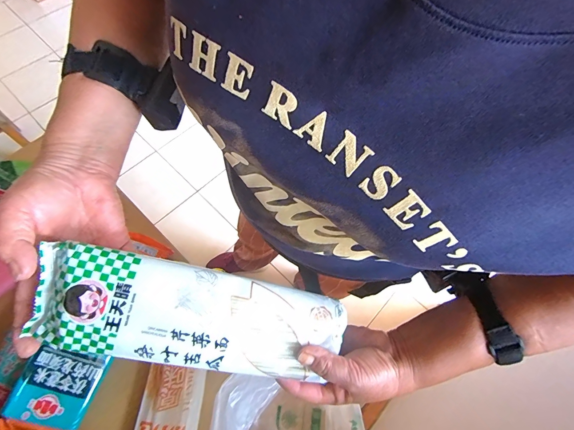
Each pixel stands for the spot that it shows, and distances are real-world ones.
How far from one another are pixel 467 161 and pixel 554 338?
235 mm

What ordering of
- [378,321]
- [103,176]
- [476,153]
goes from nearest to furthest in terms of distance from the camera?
[476,153]
[103,176]
[378,321]

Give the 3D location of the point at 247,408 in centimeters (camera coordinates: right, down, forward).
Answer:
(-4.3, 21.4, 33.9)

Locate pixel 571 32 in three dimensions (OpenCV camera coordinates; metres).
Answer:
(0.100, -0.064, 0.107)

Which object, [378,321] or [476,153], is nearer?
[476,153]

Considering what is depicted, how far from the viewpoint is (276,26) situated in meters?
0.145

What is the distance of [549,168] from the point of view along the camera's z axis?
0.132m

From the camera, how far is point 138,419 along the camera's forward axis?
38.5 cm

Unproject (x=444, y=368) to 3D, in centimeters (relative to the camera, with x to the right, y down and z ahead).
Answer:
(14.9, 14.6, 29.0)

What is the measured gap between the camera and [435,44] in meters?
0.120

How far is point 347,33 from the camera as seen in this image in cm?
13.3

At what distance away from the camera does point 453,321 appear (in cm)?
29.9

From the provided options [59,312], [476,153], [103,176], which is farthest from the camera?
[103,176]

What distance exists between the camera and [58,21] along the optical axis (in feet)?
5.584

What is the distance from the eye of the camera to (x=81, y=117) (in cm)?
27.3

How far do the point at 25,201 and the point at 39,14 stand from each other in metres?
2.220

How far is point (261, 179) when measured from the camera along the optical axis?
0.761 feet

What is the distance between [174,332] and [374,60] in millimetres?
243

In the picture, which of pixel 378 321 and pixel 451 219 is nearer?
pixel 451 219

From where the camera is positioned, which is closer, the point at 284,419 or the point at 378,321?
the point at 284,419

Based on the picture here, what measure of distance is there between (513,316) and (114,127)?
0.412 meters

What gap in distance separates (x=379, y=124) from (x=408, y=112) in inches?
0.55

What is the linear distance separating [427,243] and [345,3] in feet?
0.409
